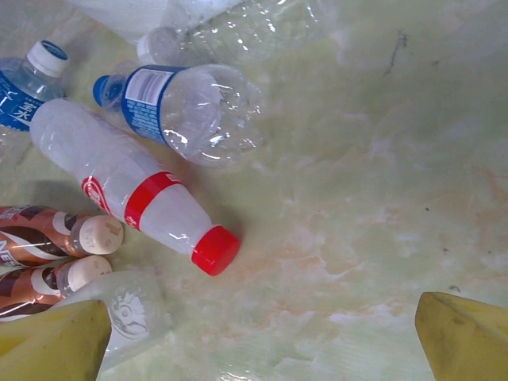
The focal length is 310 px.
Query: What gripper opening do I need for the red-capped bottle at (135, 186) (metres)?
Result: 0.051
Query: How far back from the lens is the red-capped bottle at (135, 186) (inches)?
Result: 8.3
